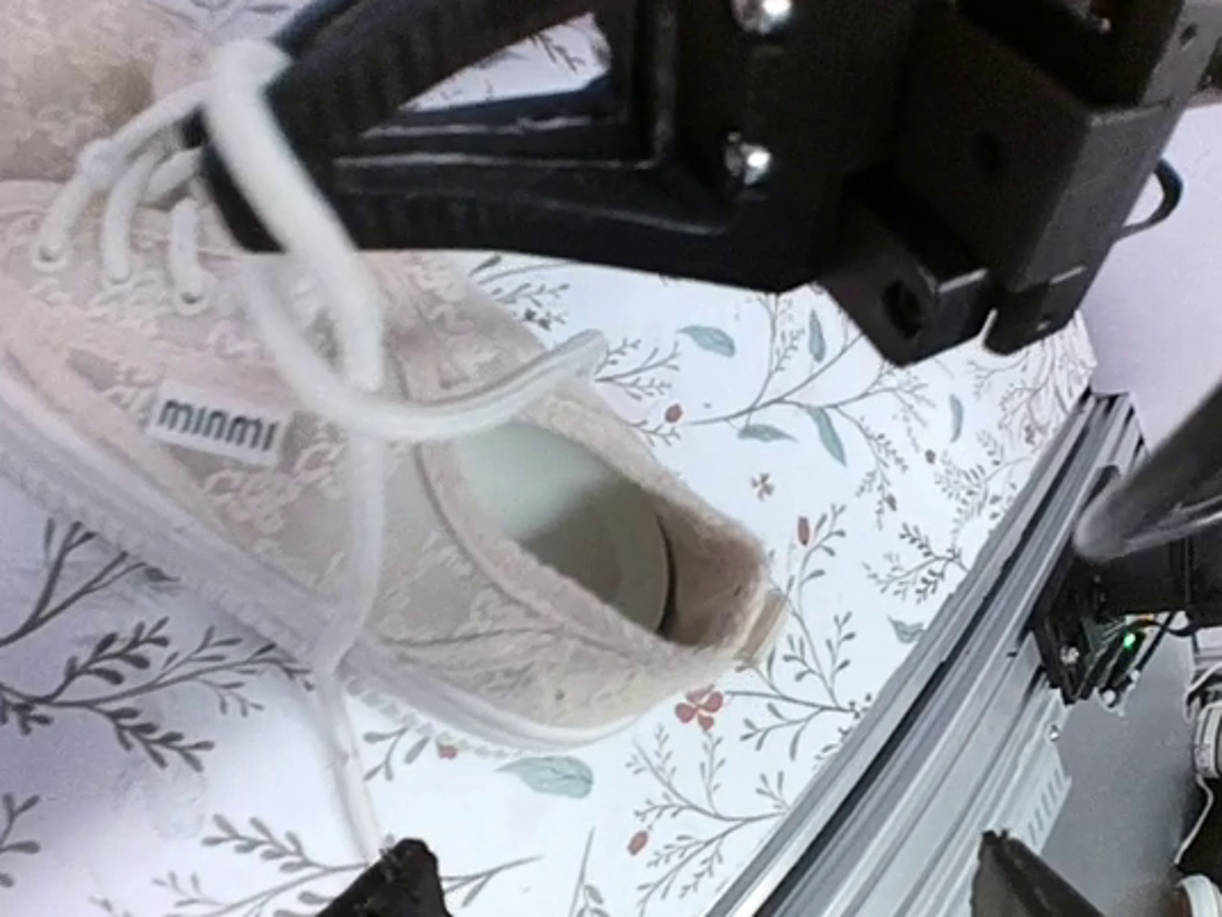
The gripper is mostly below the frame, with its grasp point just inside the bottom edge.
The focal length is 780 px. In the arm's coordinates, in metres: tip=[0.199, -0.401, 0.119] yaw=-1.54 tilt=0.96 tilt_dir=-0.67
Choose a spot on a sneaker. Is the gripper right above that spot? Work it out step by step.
Sneaker: at (103, 44)
Spot straight below the gripper: (401, 777)
Error right in the picture ≈ -0.105 m
Error up in the picture ≈ 0.141 m
Picture right, in the arm's axes = (cos(yaw), sin(yaw)) = (cos(-1.54), sin(-1.54)) = (0.031, -1.000)
Picture up, in the arm's axes = (-sin(yaw), cos(yaw)) = (1.000, 0.031)
Move = error right × picture right + error up × picture up = -0.105 × (0.031, -1.000) + 0.141 × (1.000, 0.031) = (0.138, 0.109) m
Goal = tip + move = (0.199, -0.401) + (0.138, 0.109) = (0.337, -0.292) m
Length of the move = √(0.138² + 0.109²) = 0.176 m
Lined up (within 0.02 m)? 0.176 ≥ 0.02, so no
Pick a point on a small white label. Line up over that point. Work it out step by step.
Small white label: at (194, 420)
Spot straight below the gripper: (401, 777)
Error right in the picture ≈ -0.063 m
Error up in the picture ≈ 0.065 m
Picture right, in the arm's axes = (cos(yaw), sin(yaw)) = (cos(-1.54), sin(-1.54)) = (0.031, -1.000)
Picture up, in the arm's axes = (-sin(yaw), cos(yaw)) = (1.000, 0.031)
Move = error right × picture right + error up × picture up = -0.063 × (0.031, -1.000) + 0.065 × (1.000, 0.031) = (0.063, 0.065) m
Goal = tip + move = (0.199, -0.401) + (0.063, 0.065) = (0.262, -0.336) m
Length of the move = √(0.063² + 0.065²) = 0.091 m
Lined up already (within 0.02 m)? 0.091 ≥ 0.02, so no
